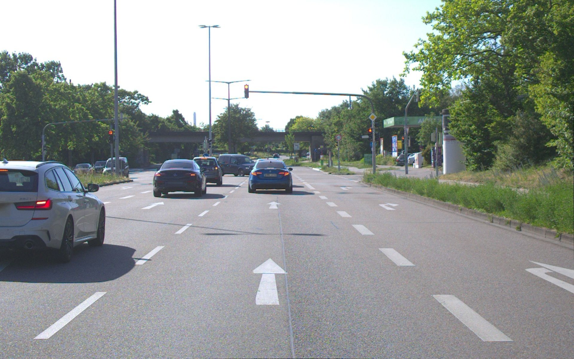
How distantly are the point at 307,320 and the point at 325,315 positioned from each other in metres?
0.42

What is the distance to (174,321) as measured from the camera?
9.48 m

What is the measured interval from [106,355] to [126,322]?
1.67m

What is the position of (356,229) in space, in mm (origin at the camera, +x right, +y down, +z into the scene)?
(1536, 1137, 21978)

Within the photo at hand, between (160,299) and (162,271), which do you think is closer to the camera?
(160,299)

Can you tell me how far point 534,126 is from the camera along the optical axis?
46.7m

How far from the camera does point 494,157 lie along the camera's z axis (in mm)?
53062

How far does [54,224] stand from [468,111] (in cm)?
4346

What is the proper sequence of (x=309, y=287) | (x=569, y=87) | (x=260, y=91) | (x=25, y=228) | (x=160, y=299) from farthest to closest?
(x=260, y=91), (x=569, y=87), (x=25, y=228), (x=309, y=287), (x=160, y=299)

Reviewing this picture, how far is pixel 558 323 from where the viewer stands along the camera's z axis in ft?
31.5

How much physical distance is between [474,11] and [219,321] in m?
39.3

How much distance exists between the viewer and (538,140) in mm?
46508

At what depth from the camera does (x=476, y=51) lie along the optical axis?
51.4m

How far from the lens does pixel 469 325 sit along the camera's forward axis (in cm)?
944

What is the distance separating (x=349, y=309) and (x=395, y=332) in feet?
4.49

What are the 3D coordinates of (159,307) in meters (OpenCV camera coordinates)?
(-1.27, 1.32, 10.36)

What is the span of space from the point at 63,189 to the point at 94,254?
240 centimetres

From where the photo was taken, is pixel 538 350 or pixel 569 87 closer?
pixel 538 350

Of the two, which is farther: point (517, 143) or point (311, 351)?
point (517, 143)

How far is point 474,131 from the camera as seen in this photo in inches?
2158

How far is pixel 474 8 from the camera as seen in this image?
153 ft

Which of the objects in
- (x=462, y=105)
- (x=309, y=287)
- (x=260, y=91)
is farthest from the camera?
(x=260, y=91)

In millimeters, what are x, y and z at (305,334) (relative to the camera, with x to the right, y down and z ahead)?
(180, 1359, 8830)
